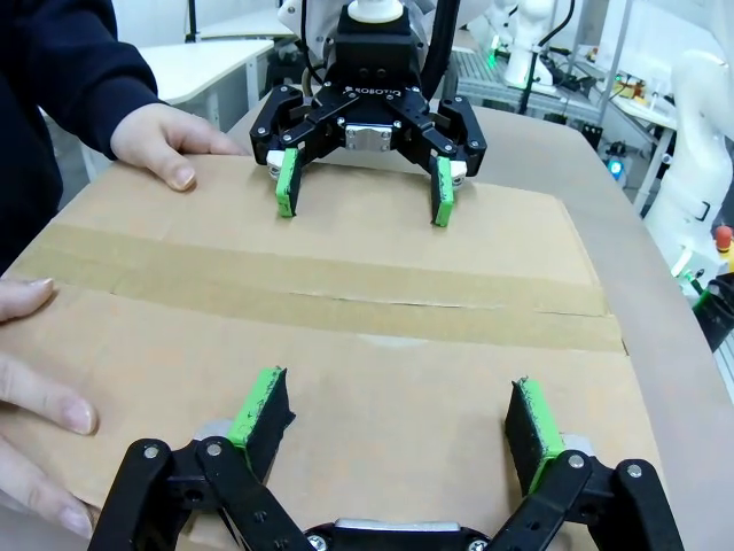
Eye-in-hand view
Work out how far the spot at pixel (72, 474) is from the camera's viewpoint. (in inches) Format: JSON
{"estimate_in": 4.3}
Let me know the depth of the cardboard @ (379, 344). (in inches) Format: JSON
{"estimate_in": 7.0}
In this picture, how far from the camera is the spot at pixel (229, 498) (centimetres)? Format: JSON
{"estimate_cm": 7.8}
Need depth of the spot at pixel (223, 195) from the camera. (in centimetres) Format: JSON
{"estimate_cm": 25.5}
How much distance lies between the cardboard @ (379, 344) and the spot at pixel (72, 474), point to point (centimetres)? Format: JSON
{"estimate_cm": 13.5}
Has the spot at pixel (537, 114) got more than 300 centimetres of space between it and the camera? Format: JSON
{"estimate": false}
